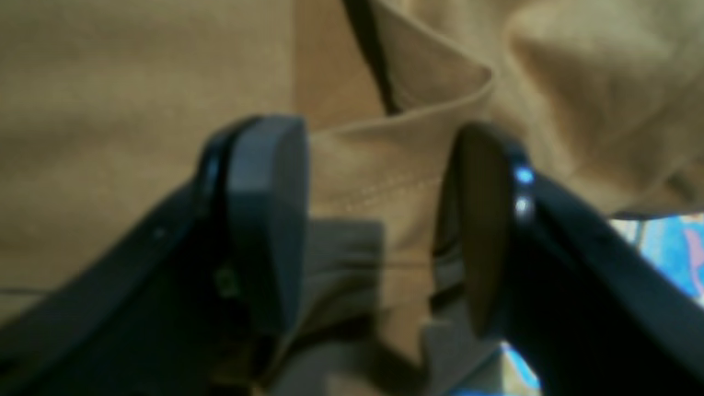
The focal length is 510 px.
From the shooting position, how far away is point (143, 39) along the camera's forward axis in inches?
5.37

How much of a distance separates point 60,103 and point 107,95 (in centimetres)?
1.2

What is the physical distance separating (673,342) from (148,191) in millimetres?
121

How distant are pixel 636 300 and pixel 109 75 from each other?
132 millimetres

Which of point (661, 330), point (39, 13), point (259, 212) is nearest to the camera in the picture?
point (661, 330)

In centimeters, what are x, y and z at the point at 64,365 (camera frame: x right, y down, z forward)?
(-3.1, 1.8, 5.7)

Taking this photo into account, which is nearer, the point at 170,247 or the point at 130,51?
the point at 170,247

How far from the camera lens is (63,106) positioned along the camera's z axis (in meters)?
0.13

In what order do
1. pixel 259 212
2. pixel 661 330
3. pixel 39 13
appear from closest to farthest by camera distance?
pixel 661 330 < pixel 259 212 < pixel 39 13

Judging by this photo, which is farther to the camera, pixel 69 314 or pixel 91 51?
pixel 91 51

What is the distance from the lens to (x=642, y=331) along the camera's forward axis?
0.06 metres

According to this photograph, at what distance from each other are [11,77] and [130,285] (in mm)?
96

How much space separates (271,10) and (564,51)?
0.260 feet

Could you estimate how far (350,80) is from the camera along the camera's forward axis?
142mm

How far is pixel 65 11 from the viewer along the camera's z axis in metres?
0.13

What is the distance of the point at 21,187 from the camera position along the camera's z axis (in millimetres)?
133

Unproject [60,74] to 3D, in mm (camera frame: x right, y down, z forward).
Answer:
(-76, -32, 134)

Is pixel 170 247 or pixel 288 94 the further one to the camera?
pixel 288 94

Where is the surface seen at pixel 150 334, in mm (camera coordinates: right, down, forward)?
(-28, 19, 73)

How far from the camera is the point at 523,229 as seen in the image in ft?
0.27

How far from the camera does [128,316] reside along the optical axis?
0.07 m

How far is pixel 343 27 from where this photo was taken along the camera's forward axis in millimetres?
141

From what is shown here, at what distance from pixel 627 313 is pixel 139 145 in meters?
0.12
